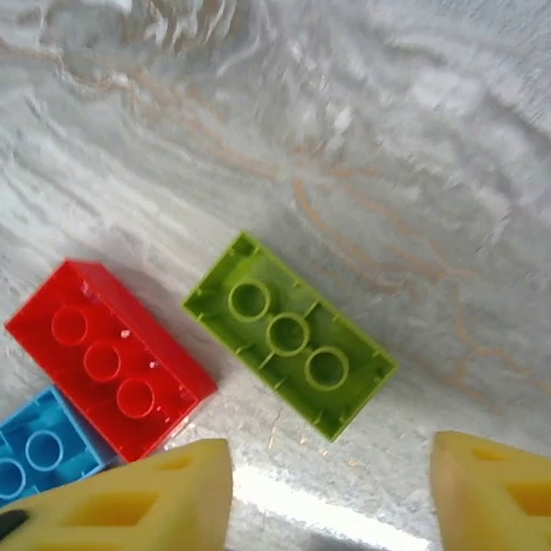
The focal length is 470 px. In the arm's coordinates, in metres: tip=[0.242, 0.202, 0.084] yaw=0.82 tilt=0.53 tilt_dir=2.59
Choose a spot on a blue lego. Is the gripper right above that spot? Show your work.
Blue lego: pixel (44, 447)
Where the gripper would land: (349, 407)
Offset right in the image ≈ -0.100 m
Offset up in the image ≈ -0.014 m
Image right, in the arm's axes = (cos(yaw), sin(yaw)) = (cos(0.82), sin(0.82)) = (0.682, 0.731)
Image up, in the arm's axes = (-sin(yaw), cos(yaw)) = (-0.731, 0.682)
Move = offset right × image right + offset up × image up = -0.100 × (0.682, 0.731) + (-0.014) × (-0.731, 0.682) = (-0.058, -0.083) m
Target = tip + move = (0.242, 0.202) + (-0.058, -0.083) = (0.184, 0.119) m
Length of the move = √((-0.058)² + (-0.083)²) = 0.101 m
Lined up (within 0.02 m)? 0.101 ≥ 0.02, so no
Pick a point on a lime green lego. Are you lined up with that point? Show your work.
Lime green lego: pixel (326, 368)
Where the gripper would land: (349, 407)
Offset right in the image ≈ -0.007 m
Offset up in the image ≈ 0.012 m
Image right, in the arm's axes = (cos(yaw), sin(yaw)) = (cos(0.82), sin(0.82)) = (0.682, 0.731)
Image up, in the arm's axes = (-sin(yaw), cos(yaw)) = (-0.731, 0.682)
Move = offset right × image right + offset up × image up = -0.007 × (0.682, 0.731) + 0.012 × (-0.731, 0.682) = (-0.014, 0.003) m
Target = tip + move = (0.242, 0.202) + (-0.014, 0.003) = (0.228, 0.205) m
Length of the move = √((-0.014)² + 0.003²) = 0.014 m
Lined up (within 0.02 m)? 0.014 < 0.02, so yes
